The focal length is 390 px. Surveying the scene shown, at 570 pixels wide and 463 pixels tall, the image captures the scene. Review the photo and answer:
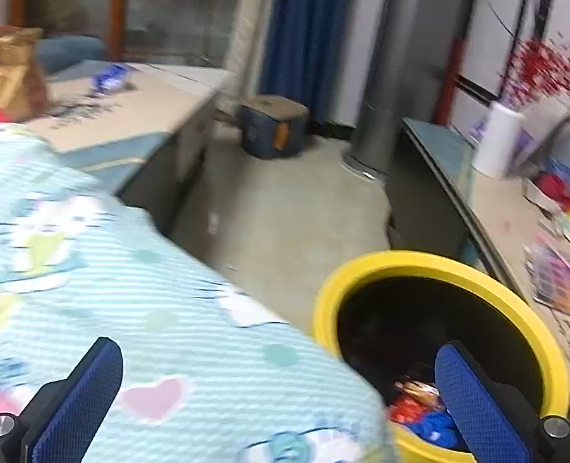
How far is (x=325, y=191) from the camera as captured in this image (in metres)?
1.679

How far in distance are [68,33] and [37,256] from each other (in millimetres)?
2605

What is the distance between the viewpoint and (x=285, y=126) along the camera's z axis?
1.761 meters

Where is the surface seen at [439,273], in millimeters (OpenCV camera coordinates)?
(182, 48, 429)

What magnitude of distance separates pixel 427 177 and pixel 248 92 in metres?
1.296

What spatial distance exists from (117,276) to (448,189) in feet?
2.677

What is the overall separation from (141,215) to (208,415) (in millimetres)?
218

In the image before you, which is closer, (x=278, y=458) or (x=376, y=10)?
(x=278, y=458)

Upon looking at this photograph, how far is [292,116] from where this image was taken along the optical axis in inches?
69.06

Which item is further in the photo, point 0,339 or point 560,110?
point 560,110

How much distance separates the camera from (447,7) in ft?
4.777

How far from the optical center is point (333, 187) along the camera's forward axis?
5.630 feet

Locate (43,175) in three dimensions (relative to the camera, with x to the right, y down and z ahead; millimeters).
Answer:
(-232, -55, 320)

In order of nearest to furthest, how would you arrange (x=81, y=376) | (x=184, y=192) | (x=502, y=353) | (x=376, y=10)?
(x=81, y=376) < (x=502, y=353) < (x=184, y=192) < (x=376, y=10)

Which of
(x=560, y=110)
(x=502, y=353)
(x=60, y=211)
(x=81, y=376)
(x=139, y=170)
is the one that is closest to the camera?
(x=81, y=376)

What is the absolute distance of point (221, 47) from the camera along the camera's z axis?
85.63 inches

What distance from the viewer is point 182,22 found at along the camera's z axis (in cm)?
210.1

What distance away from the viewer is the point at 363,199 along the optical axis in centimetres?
167.2

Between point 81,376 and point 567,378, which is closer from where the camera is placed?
point 81,376

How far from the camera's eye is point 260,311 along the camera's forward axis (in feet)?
0.855

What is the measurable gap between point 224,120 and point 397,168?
1136 millimetres

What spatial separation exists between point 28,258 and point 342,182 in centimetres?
161.0

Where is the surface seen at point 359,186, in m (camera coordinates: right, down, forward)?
(0.347, -0.211, 1.772)
